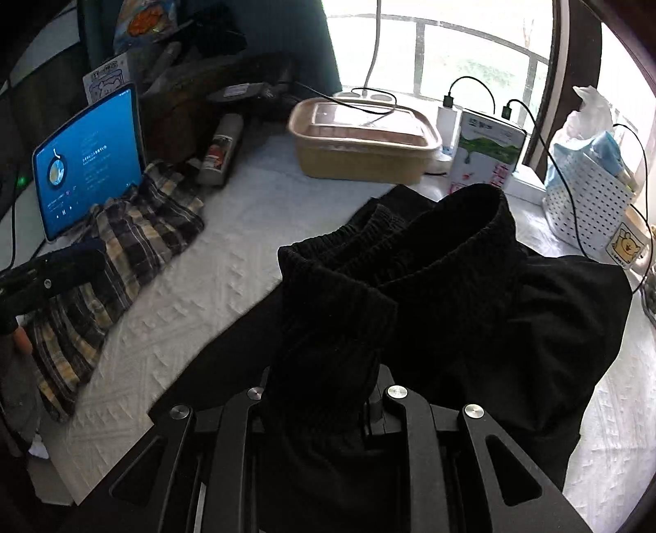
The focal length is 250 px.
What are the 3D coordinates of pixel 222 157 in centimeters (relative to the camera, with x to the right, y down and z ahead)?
(-11.8, -14.0, 24.6)

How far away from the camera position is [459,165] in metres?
0.207

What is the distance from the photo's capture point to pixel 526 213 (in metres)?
0.233

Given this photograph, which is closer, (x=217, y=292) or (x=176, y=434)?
(x=176, y=434)

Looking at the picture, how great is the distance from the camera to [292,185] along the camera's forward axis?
264mm

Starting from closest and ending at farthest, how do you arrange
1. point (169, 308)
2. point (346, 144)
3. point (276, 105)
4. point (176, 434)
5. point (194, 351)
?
point (176, 434) < point (194, 351) < point (169, 308) < point (346, 144) < point (276, 105)

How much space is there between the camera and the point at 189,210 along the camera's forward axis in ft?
0.744

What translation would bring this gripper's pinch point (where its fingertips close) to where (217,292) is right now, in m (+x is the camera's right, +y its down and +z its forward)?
(-0.086, -0.026, 0.058)

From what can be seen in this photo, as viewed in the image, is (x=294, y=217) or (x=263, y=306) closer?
(x=263, y=306)

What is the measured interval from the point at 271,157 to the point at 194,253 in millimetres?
175

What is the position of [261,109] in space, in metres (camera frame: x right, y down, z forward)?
(-0.078, -0.206, 0.248)

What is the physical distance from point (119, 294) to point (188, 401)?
11.3 centimetres

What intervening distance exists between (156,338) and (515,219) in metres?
0.378

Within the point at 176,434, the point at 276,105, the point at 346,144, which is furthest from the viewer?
the point at 276,105

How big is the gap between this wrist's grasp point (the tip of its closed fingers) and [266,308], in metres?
0.063

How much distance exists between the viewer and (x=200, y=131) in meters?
0.284

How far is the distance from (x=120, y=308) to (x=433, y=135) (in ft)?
1.163

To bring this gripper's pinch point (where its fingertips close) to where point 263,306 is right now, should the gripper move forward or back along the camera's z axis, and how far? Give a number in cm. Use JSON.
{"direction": "forward", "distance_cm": 4.6}

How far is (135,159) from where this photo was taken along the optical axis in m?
0.239

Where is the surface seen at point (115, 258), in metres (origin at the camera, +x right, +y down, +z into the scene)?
(-0.179, -0.018, 0.159)

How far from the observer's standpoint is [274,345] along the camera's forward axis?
0.155 meters

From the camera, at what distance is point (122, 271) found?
162 millimetres

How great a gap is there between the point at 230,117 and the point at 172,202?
124mm

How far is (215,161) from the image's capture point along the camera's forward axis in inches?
9.57

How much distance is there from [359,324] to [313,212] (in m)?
0.171

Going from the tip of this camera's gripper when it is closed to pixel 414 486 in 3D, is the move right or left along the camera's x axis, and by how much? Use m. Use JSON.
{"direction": "right", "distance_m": 0.019}

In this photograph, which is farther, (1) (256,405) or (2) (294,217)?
(2) (294,217)
